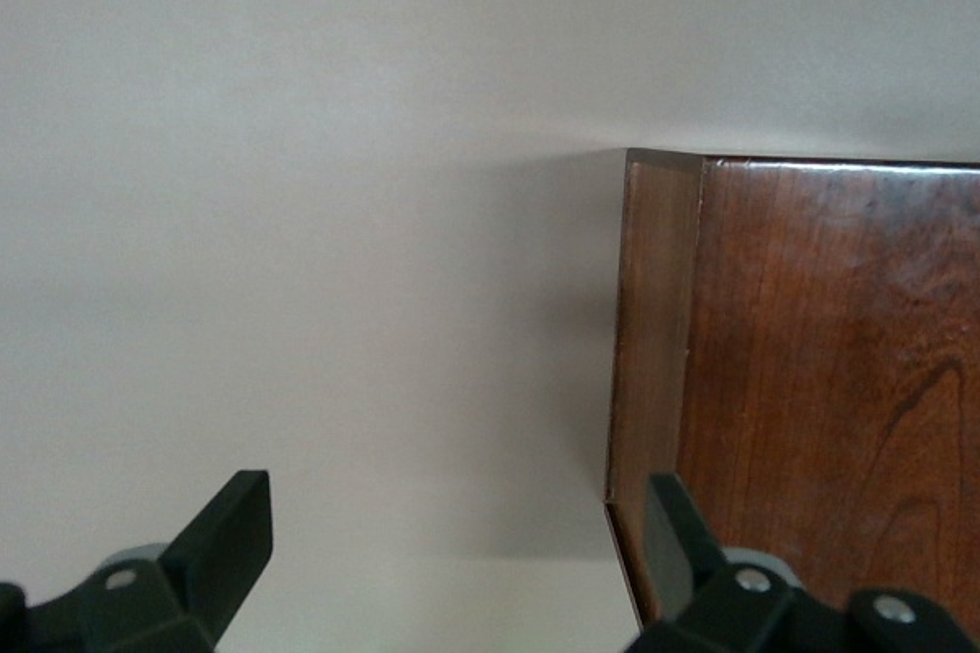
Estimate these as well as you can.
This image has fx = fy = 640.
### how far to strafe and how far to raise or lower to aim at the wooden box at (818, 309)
7.7 in right, 0.8 in up.

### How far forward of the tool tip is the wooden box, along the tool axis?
8.0 in.

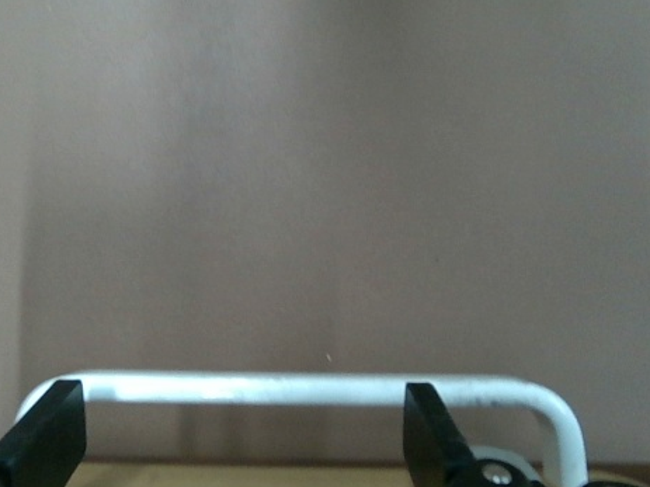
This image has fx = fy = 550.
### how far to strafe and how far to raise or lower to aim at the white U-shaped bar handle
4.7 in right, 1.7 in down.

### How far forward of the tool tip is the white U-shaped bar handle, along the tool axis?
1.5 in.

